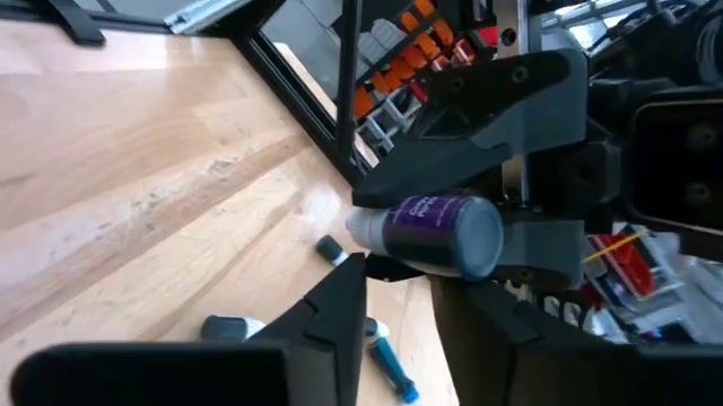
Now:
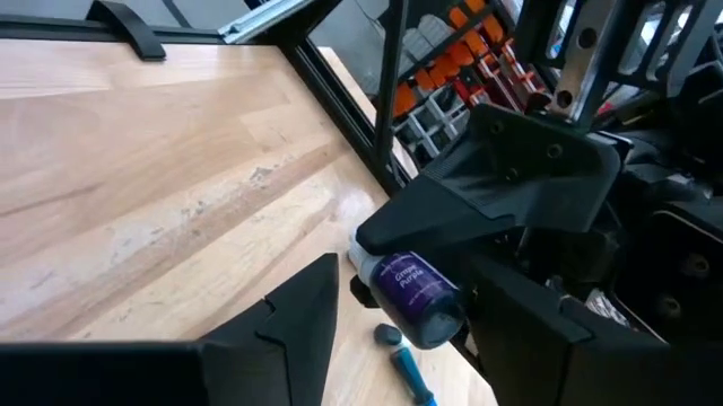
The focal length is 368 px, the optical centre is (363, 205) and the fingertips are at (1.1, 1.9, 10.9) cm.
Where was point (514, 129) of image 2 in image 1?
[473, 78]
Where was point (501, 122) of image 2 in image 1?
[460, 77]
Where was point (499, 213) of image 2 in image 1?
[492, 143]
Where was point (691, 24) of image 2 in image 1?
out of view
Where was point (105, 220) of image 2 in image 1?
[40, 214]
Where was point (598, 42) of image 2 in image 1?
out of view
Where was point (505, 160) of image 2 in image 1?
[475, 110]
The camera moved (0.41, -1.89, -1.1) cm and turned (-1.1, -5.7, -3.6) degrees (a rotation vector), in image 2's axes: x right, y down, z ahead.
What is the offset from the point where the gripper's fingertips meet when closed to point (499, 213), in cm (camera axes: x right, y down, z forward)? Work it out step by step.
Match in image 1: (492, 143)
Lens distortion: small
With the camera's turn undone = (492, 143) rotated by (1.1, 5.7, 3.6) degrees = (539, 143)
Disparity in y = 143 - 213 = -70 px
Pixels from centre = 143 - 205 = -62 px
Depth = (focal length × move down - pixels from centre × move ahead) / disparity = (368 × (-1.89) - (-62) × (-1.1)) / (-70) = (-695.52 - 68.2) / (-70) = -763.72 / (-70) = 10.9 cm
Right of the camera = (x - centre x) × depth / focal length = (499 - 363) × 10.9 / 368 = 4.0 cm
Down from the camera = (y - centre y) × depth / focal length = (213 - 205) × 10.9 / 368 = 0.2 cm
From the fingertips = (right, down, depth) - fingertips = (4.0, 0.2, 10.9) - (1.1, 1.9, 10.9) = (2.9, -1.7, 0.0) cm
Between the fingers? maybe
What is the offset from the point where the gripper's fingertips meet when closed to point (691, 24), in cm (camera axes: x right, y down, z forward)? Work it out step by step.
Match in image 1: out of view, so can't triangulate
Depth by eye ≈ 10.2 cm
Right of the camera = (x - centre x) × depth / focal length = (691 - 363) × 10.2 / 368 = 9.1 cm
Down from the camera = (y - centre y) × depth / focal length = (24 - 205) × 10.2 / 368 = -5.0 cm
From the fingertips = (right, down, depth) - fingertips = (9.1, -5.0, 10.2) - (1.1, 1.9, 10.9) = (8.0, -6.9, -0.7) cm
Between the fingers? no
